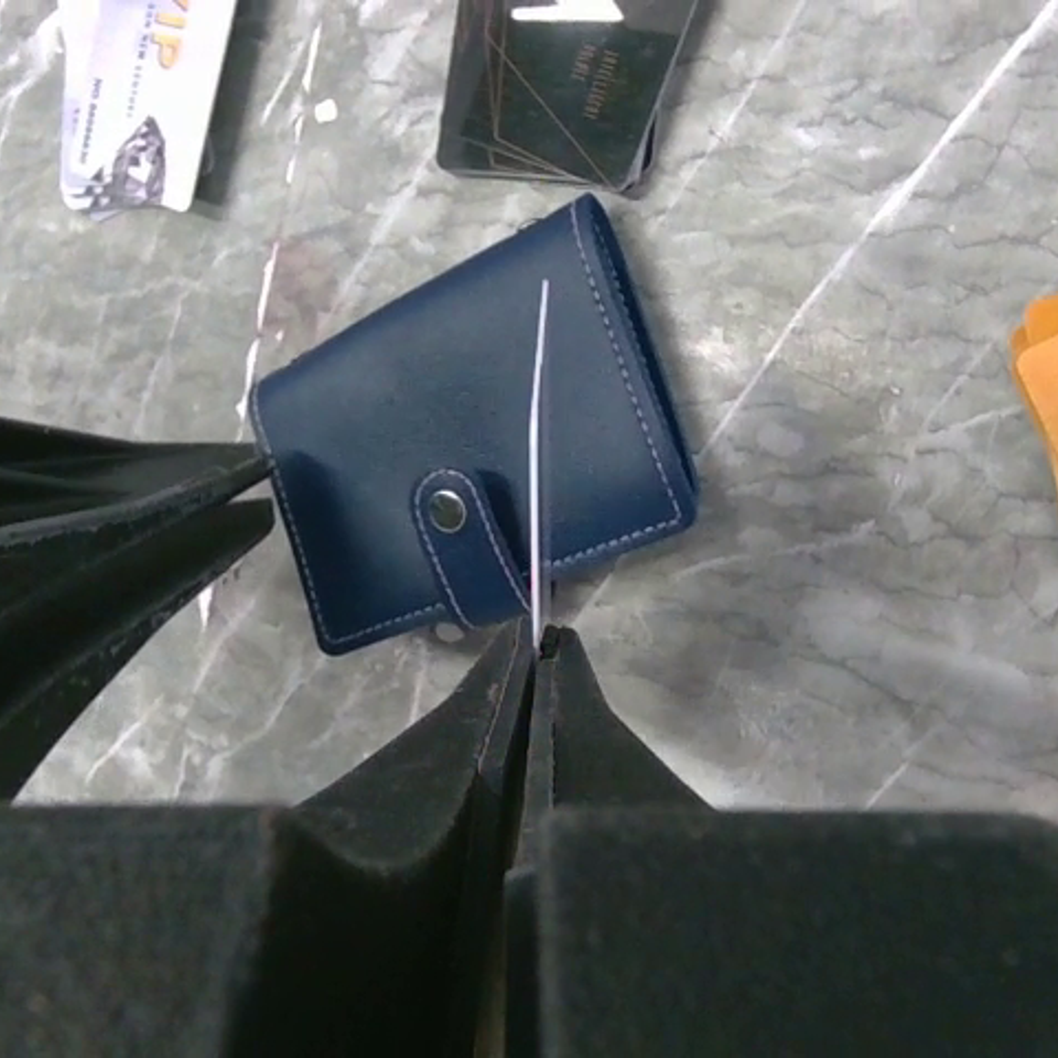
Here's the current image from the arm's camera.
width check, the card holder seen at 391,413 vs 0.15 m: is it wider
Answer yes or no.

No.

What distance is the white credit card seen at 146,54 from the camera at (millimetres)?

Approximately 269 mm.

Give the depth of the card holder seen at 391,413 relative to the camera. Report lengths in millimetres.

Approximately 230 mm.

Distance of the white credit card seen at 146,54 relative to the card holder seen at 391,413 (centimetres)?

Approximately 13.7 cm.

